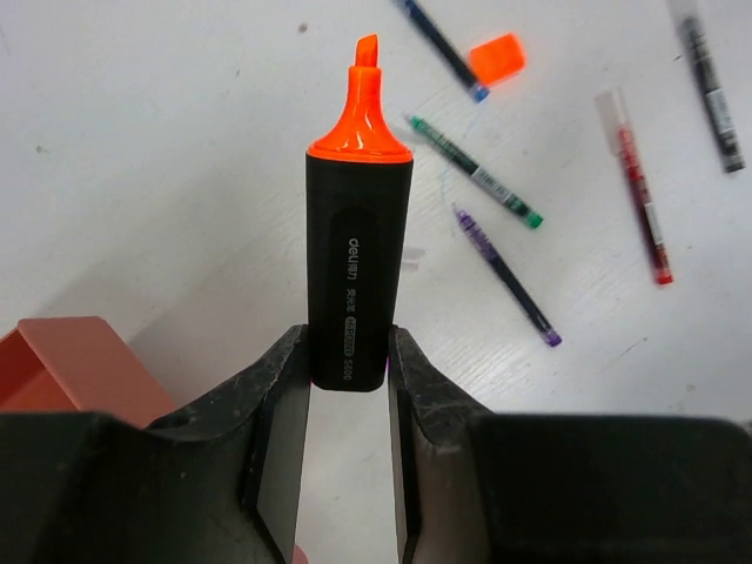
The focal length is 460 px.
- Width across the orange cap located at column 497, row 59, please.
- Approximately 35 millimeters
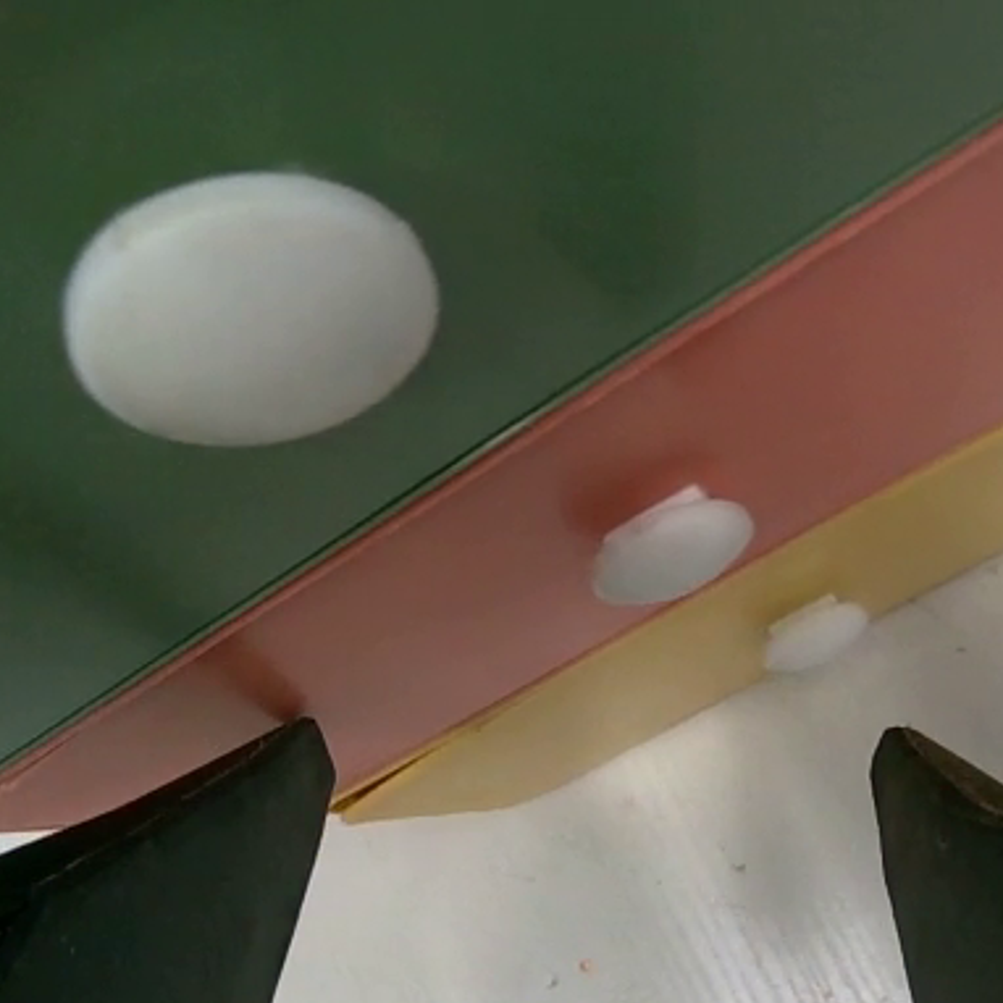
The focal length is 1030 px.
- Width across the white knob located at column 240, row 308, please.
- Approximately 22 millimeters
